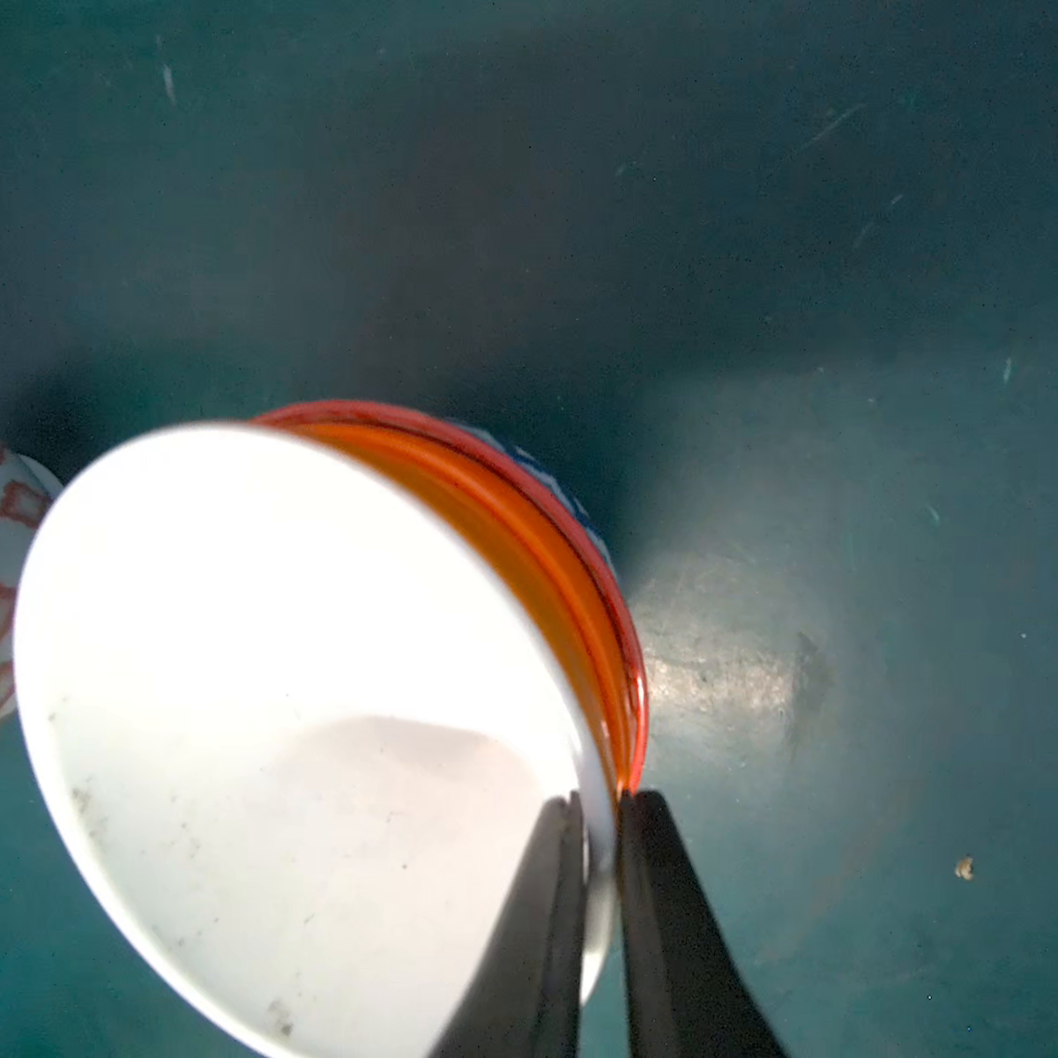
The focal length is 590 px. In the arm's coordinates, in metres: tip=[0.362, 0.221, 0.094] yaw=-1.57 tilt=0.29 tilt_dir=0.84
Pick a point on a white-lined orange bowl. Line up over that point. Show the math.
White-lined orange bowl: pixel (290, 641)
Going straight down, the gripper lands at: (614, 851)
Gap right in the image: about -0.074 m
Gap up in the image: about 0.015 m
Image right, in the arm's axes = (cos(yaw), sin(yaw)) = (cos(-1.57), sin(-1.57)) = (0.001, -1.000)
Image up, in the arm's axes = (-sin(yaw), cos(yaw)) = (1.000, 0.001)
Move = gap right * image right + gap up * image up = -0.074 * (0.001, -1.000) + 0.015 * (1.000, 0.001) = (0.015, 0.074) m
Goal = tip + move = (0.362, 0.221) + (0.015, 0.074) = (0.377, 0.295) m
Distance to move = sqrt(0.015^2 + 0.074^2) = 0.076 m
Lined up before moving (within 0.02 m)? 0.076 >= 0.02, so no
